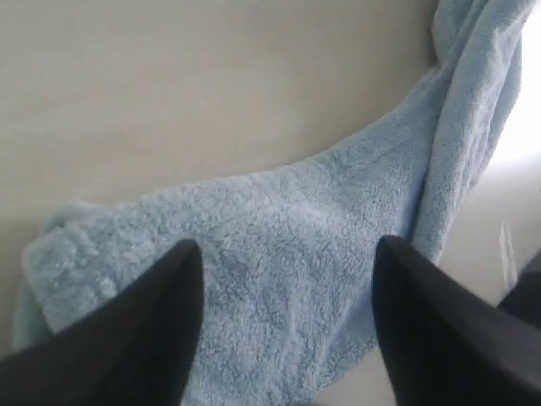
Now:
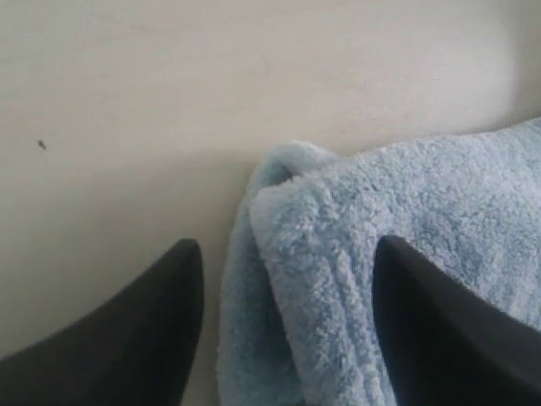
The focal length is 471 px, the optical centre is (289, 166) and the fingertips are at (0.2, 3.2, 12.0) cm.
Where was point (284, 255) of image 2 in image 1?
[49, 290]
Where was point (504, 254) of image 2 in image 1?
[269, 260]
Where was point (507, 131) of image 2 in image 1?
[283, 168]
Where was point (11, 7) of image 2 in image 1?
out of view
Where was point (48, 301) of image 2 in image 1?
out of view
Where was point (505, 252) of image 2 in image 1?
[270, 259]
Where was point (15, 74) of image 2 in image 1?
out of view
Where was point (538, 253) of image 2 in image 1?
[304, 256]
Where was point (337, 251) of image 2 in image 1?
[99, 279]
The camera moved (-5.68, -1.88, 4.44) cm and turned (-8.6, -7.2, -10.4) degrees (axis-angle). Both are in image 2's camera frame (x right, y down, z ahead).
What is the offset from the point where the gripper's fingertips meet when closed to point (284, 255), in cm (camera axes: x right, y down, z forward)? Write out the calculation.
Same point in image 1: (49, 290)
Lens distortion: small
Corrected for the turn = (49, 290) rotated by (8.6, 7.2, 10.4) degrees = (113, 176)
Disparity in x = 113 - 284 = -171 px
Pixels from centre = 113 - 289 = -176 px
Depth = (focal length · move right - pixels from centre · move ahead) / disparity = (471 · (-5.68) - (-176) · 4.44) / (-171) = (-2675.28 - (-781.44)) / (-171) = -1893.84 / (-171) = 11.1 cm
Right of the camera = (x - centre x) · depth / focal length = (284 - 289) · 11.1 / 471 = -0.1 cm
Down from the camera = (y - centre y) · depth / focal length = (255 - 166) · 11.1 / 471 = 2.1 cm
From the fingertips = (right, down, depth) - fingertips = (-0.1, 2.1, 11.1) - (0.2, 3.2, 12.0) = (-0.3, -1.1, -0.9) cm
Between the fingers? maybe
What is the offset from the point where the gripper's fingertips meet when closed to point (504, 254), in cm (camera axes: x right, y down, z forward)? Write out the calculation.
Same point in image 1: (269, 260)
Lens distortion: small
Corrected for the turn = (269, 260) rotated by (8.6, 7.2, 10.4) degrees = (318, 189)
Disparity in x = 318 - 504 = -186 px
Pixels from centre = 318 - 289 = 29 px
Depth = (focal length · move right - pixels from centre · move ahead) / disparity = (471 · (-5.68) - 29 · 4.44) / (-186) = (-2675.28 - 128.76) / (-186) = -2804.04 / (-186) = 15.1 cm
Right of the camera = (x - centre x) · depth / focal length = (504 - 289) · 15.1 / 471 = 6.9 cm
Down from the camera = (y - centre y) · depth / focal length = (254 - 166) · 15.1 / 471 = 2.8 cm
From the fingertips = (right, down, depth) - fingertips = (6.9, 2.8, 15.1) - (0.2, 3.2, 12.0) = (6.7, -0.4, 3.1) cm
Between the fingers? no
